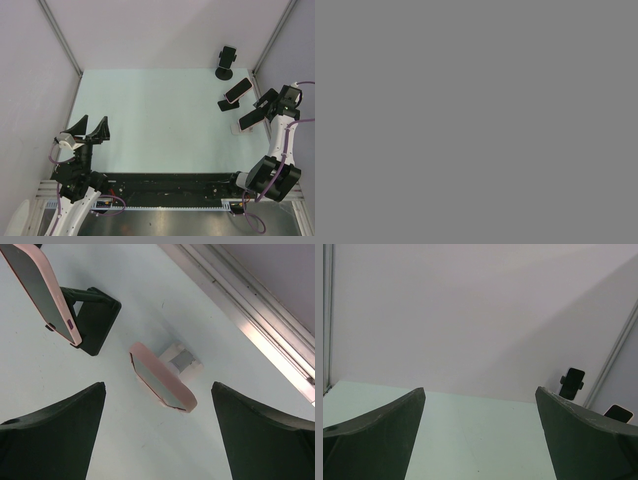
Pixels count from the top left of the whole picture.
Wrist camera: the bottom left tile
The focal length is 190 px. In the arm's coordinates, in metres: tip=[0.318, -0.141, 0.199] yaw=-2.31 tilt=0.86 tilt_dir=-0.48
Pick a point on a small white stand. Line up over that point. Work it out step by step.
Small white stand: pixel (185, 362)
Spot straight below the gripper: (190, 366)
Gap right in the picture ≈ -0.009 m
Gap up in the picture ≈ 0.005 m
Picture right, in the arm's axes = (cos(yaw), sin(yaw)) = (cos(-2.31), sin(-2.31)) = (-0.674, -0.739)
Picture up, in the arm's axes = (-sin(yaw), cos(yaw)) = (0.739, -0.674)
Move = gap right × picture right + gap up × picture up = -0.009 × (-0.674, -0.739) + 0.005 × (0.739, -0.674) = (0.010, 0.003) m
Target = tip + move = (0.318, -0.141) + (0.010, 0.003) = (0.328, -0.138) m
Distance to move = √(0.010² + 0.003²) = 0.010 m
Lined up before moving (within 0.02 m)? 0.010 < 0.02, so yes
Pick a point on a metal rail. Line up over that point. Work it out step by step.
Metal rail: pixel (256, 327)
Spot straight below the gripper: (190, 366)
Gap right in the picture ≈ 0.102 m
Gap up in the picture ≈ 0.062 m
Picture right, in the arm's axes = (cos(yaw), sin(yaw)) = (cos(-2.31), sin(-2.31)) = (-0.674, -0.739)
Picture up, in the arm's axes = (-sin(yaw), cos(yaw)) = (0.739, -0.674)
Move = gap right × picture right + gap up × picture up = 0.102 × (-0.674, -0.739) + 0.062 × (0.739, -0.674) = (-0.023, -0.117) m
Target = tip + move = (0.318, -0.141) + (-0.023, -0.117) = (0.295, -0.258) m
Distance to move = √((-0.023)² + (-0.117)²) = 0.119 m
Lined up before moving (within 0.02 m)? 0.119 ≥ 0.02, so no
